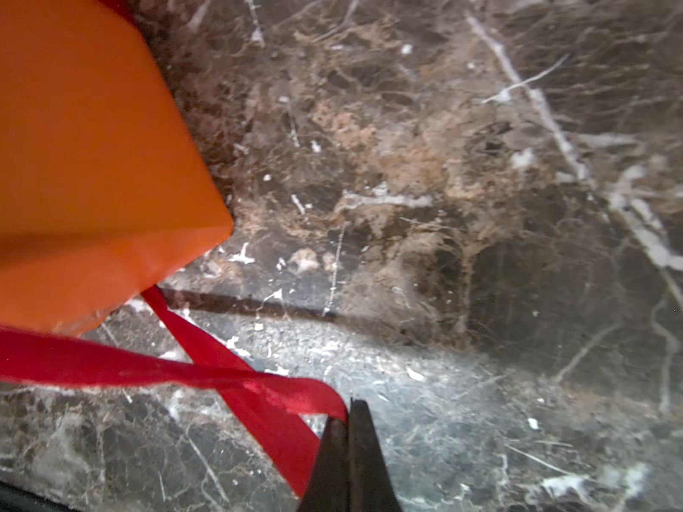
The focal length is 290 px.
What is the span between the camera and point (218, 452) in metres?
0.174

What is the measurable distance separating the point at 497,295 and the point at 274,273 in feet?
0.360

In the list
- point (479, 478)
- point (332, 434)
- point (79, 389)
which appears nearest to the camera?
point (332, 434)

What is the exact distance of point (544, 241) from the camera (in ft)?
0.404

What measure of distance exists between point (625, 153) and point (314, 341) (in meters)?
0.158

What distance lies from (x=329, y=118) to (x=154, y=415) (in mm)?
195

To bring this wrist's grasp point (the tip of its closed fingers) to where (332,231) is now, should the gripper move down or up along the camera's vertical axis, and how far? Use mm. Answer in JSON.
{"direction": "up", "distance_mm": 62}

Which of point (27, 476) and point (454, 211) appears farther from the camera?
point (27, 476)

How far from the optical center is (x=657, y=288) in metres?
0.116

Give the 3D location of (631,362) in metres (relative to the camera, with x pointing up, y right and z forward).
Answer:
(-0.043, 0.125, 0.121)

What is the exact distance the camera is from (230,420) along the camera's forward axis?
170mm

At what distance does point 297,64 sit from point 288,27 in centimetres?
1.6

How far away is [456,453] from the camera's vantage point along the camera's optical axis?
0.466ft

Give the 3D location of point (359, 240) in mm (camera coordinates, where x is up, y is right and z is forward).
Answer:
(7, 9, 141)

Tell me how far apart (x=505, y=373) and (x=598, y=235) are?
0.227 ft

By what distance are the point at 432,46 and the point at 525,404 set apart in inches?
6.21

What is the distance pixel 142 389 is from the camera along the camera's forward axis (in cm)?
18.2

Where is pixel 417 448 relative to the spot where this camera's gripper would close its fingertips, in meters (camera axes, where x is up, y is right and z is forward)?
(-0.042, 0.036, 0.051)

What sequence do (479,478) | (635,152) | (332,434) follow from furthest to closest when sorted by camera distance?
(479,478) → (635,152) → (332,434)

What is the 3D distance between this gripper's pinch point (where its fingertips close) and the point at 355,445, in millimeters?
22

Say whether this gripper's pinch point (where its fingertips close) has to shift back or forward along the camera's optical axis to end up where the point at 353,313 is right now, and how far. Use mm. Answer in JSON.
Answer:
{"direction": "forward", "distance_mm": 50}

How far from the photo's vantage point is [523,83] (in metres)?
0.118

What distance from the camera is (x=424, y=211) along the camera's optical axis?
0.133m

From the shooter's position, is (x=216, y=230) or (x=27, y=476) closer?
(x=216, y=230)

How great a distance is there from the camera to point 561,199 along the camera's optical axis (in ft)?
0.394

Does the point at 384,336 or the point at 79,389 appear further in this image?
the point at 79,389

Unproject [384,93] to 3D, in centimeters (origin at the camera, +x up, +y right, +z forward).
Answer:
(7.0, 2.0, 13.1)
